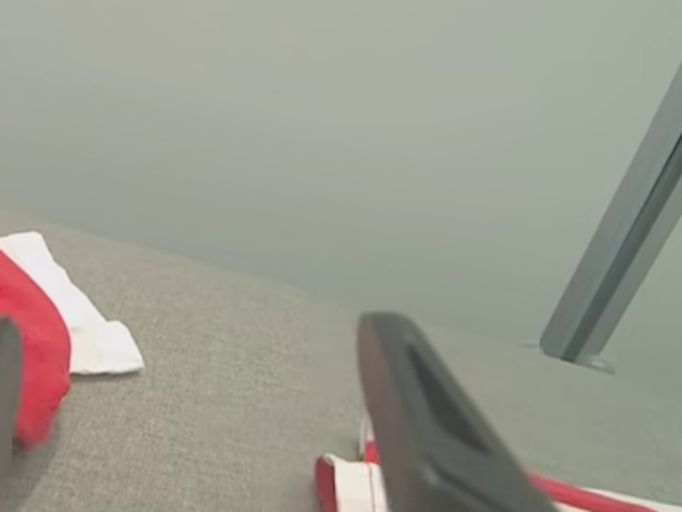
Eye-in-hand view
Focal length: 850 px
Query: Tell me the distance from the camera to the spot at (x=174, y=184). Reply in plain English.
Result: Measured from the camera, the spot at (x=174, y=184) is 0.752 m away.
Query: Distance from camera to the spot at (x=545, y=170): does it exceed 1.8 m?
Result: no
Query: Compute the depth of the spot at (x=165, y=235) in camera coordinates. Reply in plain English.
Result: Seen from the camera, the spot at (x=165, y=235) lies at a depth of 0.770 m.
